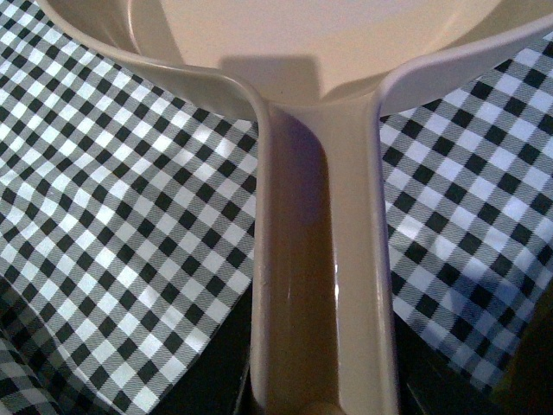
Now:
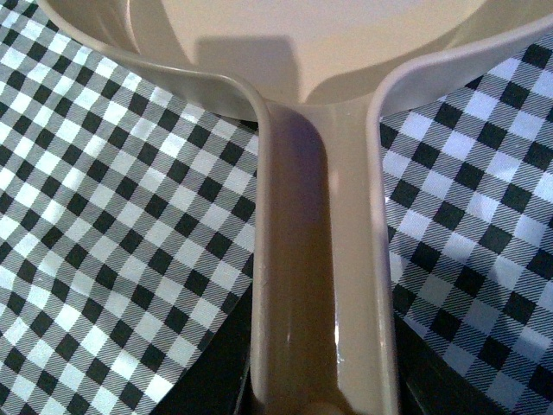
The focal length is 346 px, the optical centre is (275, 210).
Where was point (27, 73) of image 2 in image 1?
[45, 69]
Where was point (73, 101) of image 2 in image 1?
[76, 90]
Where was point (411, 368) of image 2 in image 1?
on the gripper
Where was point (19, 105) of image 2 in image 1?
[35, 90]
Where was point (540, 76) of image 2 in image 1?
hidden
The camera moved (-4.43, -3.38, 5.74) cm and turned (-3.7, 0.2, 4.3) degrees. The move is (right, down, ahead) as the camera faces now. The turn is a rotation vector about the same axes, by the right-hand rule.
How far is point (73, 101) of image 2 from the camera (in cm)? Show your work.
In image 1: (76, 90)
Lens distortion: small
With the camera's turn undone = (76, 90) rotated by (3.7, -0.2, -4.3) degrees = (60, 80)
Disparity in y = 80 − 101 = -21 px
Pixels from centre = 80 − 210 = -130 px
Depth = (focal length × move down − pixels from centre × move ahead) ÷ disparity = (346 × (-3.38) − (-130) × 5.74) ÷ (-21) = (-1169.48 − (-746.2)) ÷ (-21) = -423.28 ÷ (-21) = 20.2 cm
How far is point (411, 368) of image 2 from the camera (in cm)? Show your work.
In image 1: it moves with the camera, so can't triangulate
Depth ≈ 6.6 cm
